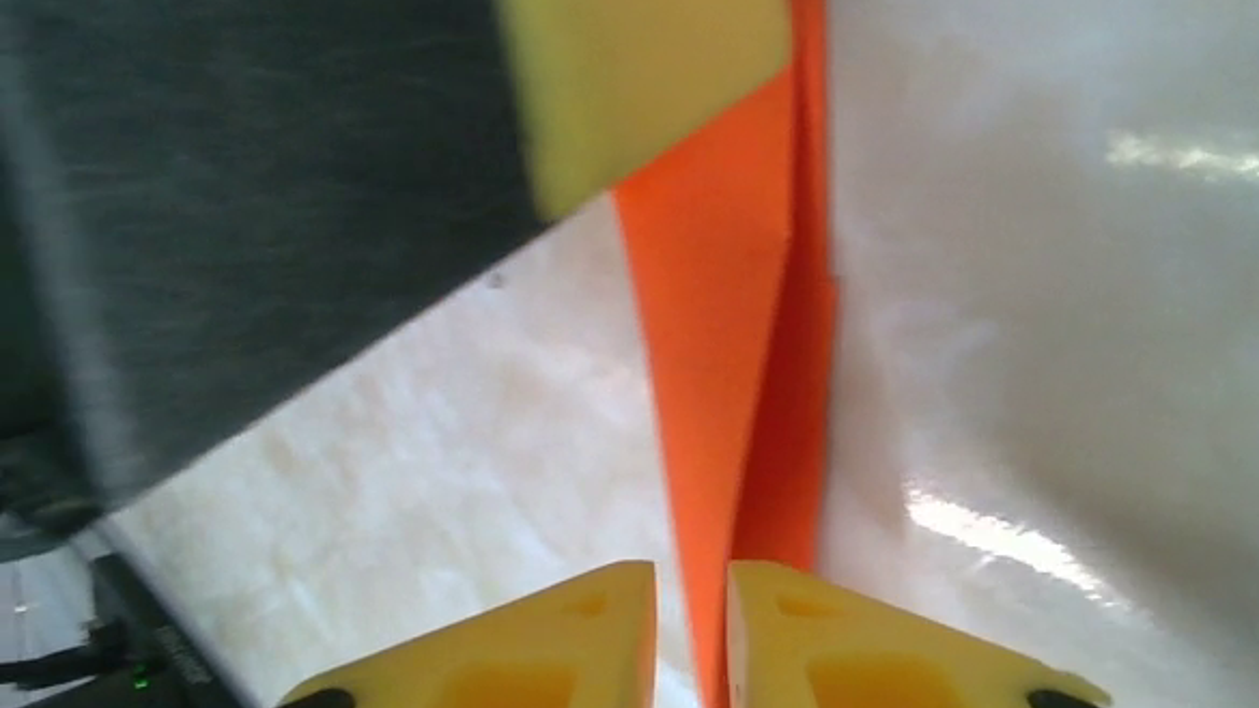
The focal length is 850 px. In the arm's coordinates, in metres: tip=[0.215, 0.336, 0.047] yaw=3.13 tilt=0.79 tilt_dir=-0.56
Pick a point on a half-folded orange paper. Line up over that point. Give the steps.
Half-folded orange paper: pixel (722, 315)
Where the gripper would land: (874, 506)
Offset right in the image: about -0.027 m
Offset up in the image: about 0.026 m
Image right, in the arm's axes = (cos(yaw), sin(yaw)) = (cos(3.13), sin(3.13)) = (-1.000, 0.012)
Image up, in the arm's axes = (-sin(yaw), cos(yaw)) = (-0.012, -1.000)
Move = offset right * image right + offset up * image up = -0.027 * (-1.000, 0.012) + 0.026 * (-0.012, -1.000) = (0.027, -0.026) m
Goal = tip + move = (0.215, 0.336) + (0.027, -0.026) = (0.242, 0.310) m
Distance to move = sqrt(0.027^2 + (-0.026)^2) = 0.037 m
Already lined up (within 0.02 m)? 0.037 >= 0.02, so no
